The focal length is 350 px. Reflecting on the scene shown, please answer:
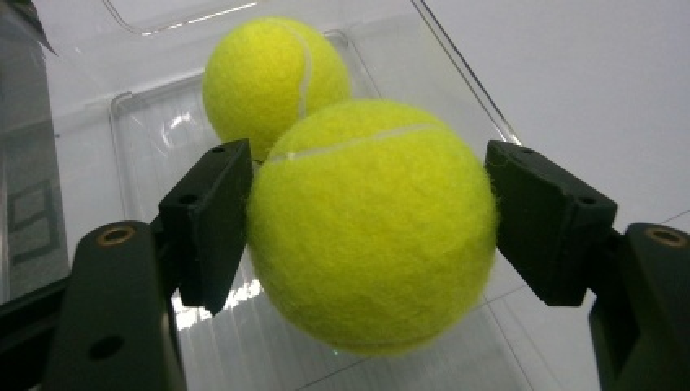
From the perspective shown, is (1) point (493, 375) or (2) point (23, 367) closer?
(2) point (23, 367)

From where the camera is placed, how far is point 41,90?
20.0 cm

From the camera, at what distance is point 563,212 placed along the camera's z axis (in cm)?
7.6

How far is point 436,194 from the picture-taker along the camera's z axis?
8.0 centimetres

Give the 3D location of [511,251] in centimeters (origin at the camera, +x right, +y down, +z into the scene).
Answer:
(4.5, 1.5, 9.4)

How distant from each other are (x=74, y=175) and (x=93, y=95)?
0.169 feet

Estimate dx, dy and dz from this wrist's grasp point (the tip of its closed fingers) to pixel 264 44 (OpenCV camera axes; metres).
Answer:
(-0.034, -0.051, 0.023)

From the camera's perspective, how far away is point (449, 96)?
8.12 inches

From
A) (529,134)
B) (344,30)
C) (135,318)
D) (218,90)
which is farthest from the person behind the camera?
(344,30)

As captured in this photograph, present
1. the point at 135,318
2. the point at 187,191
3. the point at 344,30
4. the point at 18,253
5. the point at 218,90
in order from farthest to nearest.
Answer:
the point at 344,30 > the point at 18,253 > the point at 218,90 > the point at 187,191 > the point at 135,318

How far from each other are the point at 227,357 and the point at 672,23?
1.079 feet

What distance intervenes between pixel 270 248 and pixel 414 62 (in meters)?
0.17

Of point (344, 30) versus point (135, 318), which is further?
point (344, 30)

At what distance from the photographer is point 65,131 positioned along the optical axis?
0.631ft

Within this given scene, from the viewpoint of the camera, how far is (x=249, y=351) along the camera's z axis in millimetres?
150

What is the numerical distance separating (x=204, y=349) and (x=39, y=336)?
0.10 m

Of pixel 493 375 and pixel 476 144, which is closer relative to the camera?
pixel 493 375

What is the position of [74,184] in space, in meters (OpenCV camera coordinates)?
(-0.139, -0.006, 0.180)

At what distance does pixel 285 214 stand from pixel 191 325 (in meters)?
0.10

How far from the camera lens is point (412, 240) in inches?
3.05

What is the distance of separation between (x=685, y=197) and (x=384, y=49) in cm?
18.2

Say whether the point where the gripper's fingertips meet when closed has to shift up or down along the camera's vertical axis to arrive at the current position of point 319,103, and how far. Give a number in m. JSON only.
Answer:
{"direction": "up", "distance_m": 0.031}

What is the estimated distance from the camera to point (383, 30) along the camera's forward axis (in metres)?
0.23

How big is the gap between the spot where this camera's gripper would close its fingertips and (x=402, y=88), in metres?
0.12

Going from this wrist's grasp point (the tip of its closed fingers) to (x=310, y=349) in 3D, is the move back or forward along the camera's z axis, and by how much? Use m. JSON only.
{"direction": "forward", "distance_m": 0.043}

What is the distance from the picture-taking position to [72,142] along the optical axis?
19.0 cm

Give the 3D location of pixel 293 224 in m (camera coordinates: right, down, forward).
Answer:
(-0.012, 0.007, 0.083)
